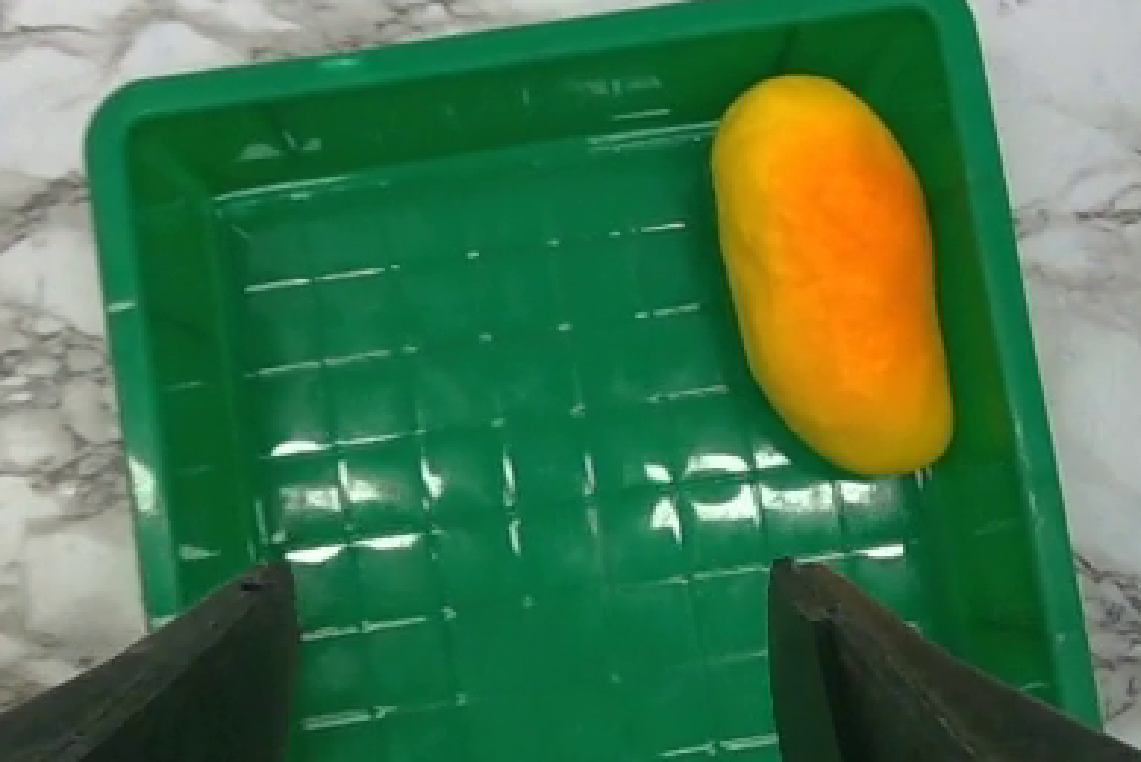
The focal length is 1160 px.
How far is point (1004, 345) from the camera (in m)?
0.311
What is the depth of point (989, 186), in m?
0.314
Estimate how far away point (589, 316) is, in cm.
36.9
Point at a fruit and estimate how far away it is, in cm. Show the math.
Pixel: (824, 233)
Edge pixels: (802, 76), (859, 472)
Apparent span = √((859 - 802)² + (472 - 76)²) = 400 px
Real span ≈ 11.4 cm
Distance from the camera = focal length · real span / apparent span = 1160 · 11.4 / 400 = 33.1 cm
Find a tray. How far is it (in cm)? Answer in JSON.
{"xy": [433, 372], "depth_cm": 36.6}
